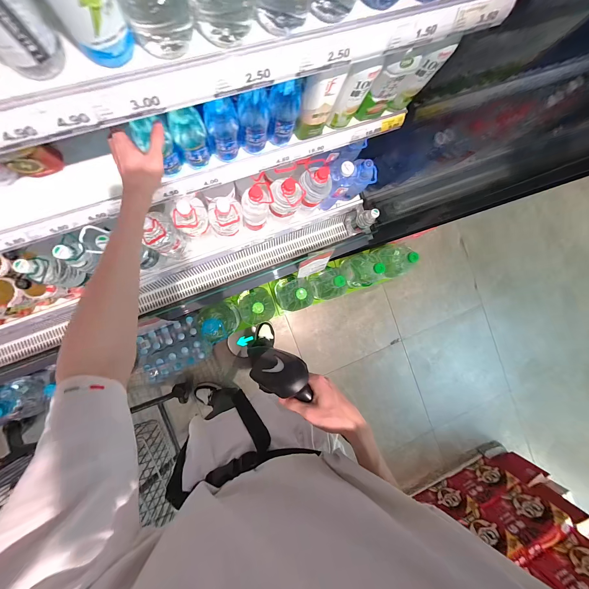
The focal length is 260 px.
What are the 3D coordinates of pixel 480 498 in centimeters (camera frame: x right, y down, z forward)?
(96.8, 106.4, 137.1)

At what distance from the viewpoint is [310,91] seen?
0.508m

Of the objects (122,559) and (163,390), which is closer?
(122,559)

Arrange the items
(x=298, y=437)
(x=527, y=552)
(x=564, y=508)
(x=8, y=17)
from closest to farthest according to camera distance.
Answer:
(x=8, y=17)
(x=298, y=437)
(x=527, y=552)
(x=564, y=508)

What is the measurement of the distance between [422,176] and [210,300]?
97.9 cm

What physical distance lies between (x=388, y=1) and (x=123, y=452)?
2.101 ft

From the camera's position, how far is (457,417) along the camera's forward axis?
1.724 metres

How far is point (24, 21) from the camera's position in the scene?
0.819 feet

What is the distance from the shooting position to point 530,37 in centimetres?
56.3

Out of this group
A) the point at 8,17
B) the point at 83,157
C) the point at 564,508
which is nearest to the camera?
the point at 8,17

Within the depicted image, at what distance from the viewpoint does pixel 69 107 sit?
0.319 metres

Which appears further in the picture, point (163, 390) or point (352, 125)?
point (163, 390)

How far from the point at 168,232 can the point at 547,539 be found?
6.522 ft

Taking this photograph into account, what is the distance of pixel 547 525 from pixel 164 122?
2.092 meters

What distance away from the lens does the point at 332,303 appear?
1.492 m

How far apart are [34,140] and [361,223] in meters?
0.991

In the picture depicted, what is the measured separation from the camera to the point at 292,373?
41.6 centimetres

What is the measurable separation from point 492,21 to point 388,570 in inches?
29.13

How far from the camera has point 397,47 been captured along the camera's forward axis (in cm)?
40.7

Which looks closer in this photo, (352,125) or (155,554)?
(155,554)

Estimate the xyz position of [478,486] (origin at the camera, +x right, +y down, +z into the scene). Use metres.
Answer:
(0.986, 1.031, 1.409)

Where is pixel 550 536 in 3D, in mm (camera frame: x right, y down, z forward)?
(1138, 1075, 1169)

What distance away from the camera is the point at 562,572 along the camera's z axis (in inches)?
40.16
